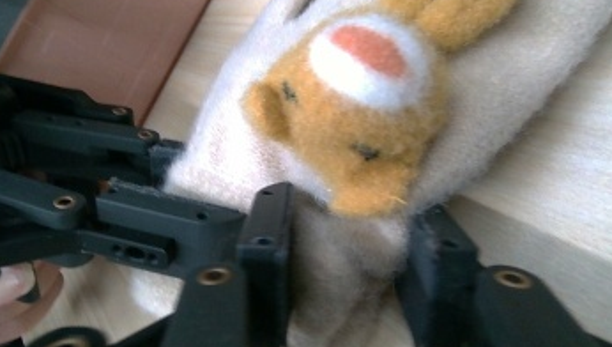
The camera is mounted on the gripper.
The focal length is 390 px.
Is the mitten at (344,273) located more distant from the camera compared to pixel (165,121)? no
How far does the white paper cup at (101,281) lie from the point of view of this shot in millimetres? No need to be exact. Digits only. no white paper cup in this image
